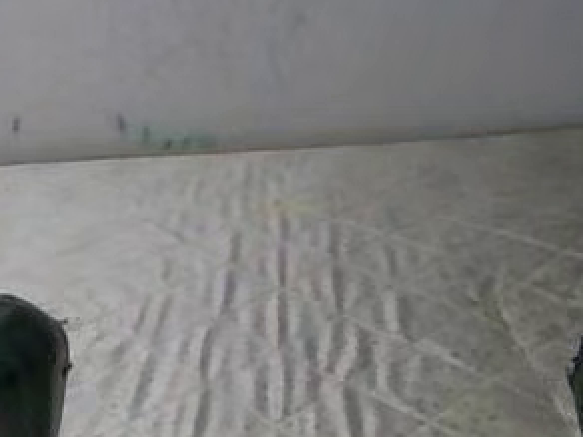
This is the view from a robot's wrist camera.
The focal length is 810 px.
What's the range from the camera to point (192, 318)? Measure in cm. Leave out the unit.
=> 89.6
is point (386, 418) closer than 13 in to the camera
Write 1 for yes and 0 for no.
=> 0
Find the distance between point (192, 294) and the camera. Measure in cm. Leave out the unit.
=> 94.1
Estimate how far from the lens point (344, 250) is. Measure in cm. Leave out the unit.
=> 101.3
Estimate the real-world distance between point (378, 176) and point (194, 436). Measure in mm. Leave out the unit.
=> 603
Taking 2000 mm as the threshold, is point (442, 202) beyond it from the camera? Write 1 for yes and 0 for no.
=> 0
